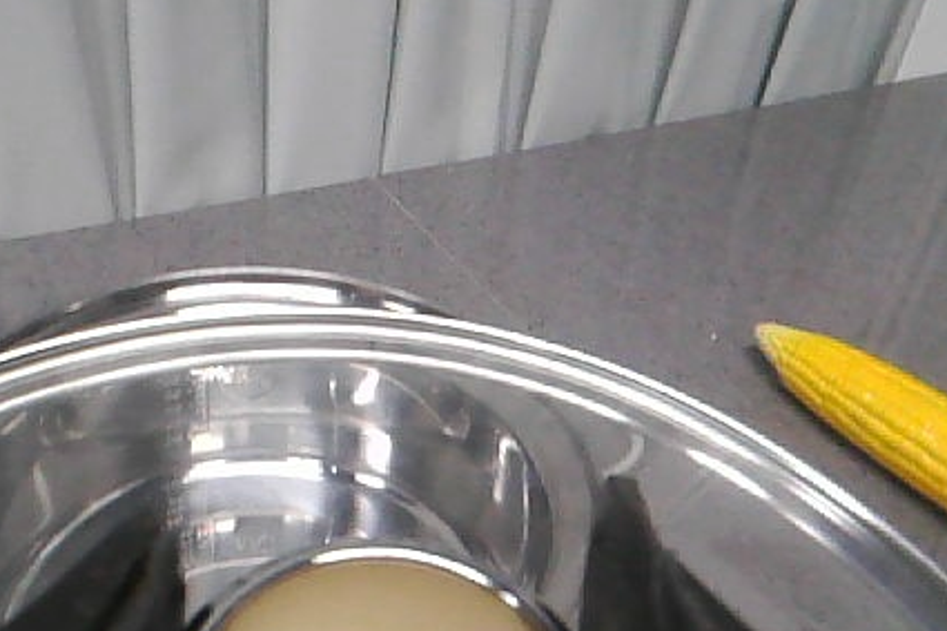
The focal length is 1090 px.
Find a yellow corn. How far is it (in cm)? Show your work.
Pixel: (930, 440)
Opposite edges: (878, 458), (925, 385)
Size in the image = √((925 - 878)² + (458 - 385)²) = 87 px
Real size ≈ 4.6 cm
Distance from the camera = focal length × real size / size in the image = 1090 × 4.6 / 87 = 57.6 cm
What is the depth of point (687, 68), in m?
0.913
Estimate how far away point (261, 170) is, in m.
0.778
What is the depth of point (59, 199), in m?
0.706
